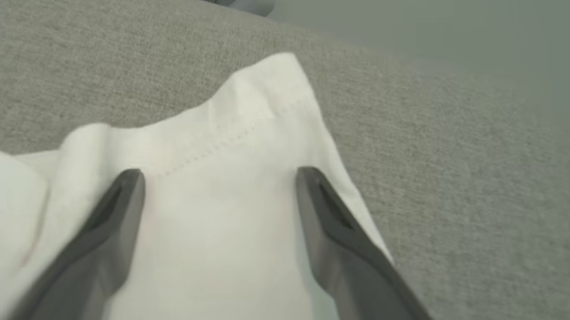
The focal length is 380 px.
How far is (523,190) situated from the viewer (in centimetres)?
17.4

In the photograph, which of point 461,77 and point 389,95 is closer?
point 389,95

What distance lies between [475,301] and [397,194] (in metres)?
0.040

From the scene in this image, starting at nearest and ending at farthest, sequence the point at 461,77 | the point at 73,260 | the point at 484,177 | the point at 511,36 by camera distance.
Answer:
the point at 73,260
the point at 484,177
the point at 461,77
the point at 511,36

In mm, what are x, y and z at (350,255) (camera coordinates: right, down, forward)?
(13, 19, 82)

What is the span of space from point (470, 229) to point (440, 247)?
0.70 inches

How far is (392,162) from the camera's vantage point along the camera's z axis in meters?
0.155

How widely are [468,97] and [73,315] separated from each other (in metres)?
0.196

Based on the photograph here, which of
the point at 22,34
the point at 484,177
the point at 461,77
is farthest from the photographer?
the point at 461,77

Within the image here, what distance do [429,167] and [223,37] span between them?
3.93 inches

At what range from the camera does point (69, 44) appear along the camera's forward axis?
0.132m

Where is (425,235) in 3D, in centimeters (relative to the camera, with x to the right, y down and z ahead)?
(4.5, 2.5, 13.9)

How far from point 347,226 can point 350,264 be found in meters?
0.011

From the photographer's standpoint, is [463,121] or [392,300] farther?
[463,121]

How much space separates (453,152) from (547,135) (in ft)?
0.213

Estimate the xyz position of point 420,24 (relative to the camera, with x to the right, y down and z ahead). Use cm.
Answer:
(16.2, -16.6, 50.0)

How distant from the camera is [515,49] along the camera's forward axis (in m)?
0.506

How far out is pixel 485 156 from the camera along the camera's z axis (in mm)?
179

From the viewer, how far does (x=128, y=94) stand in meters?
0.128

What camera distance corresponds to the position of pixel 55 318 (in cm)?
5.9

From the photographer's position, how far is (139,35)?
5.91 inches

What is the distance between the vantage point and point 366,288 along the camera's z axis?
0.076m
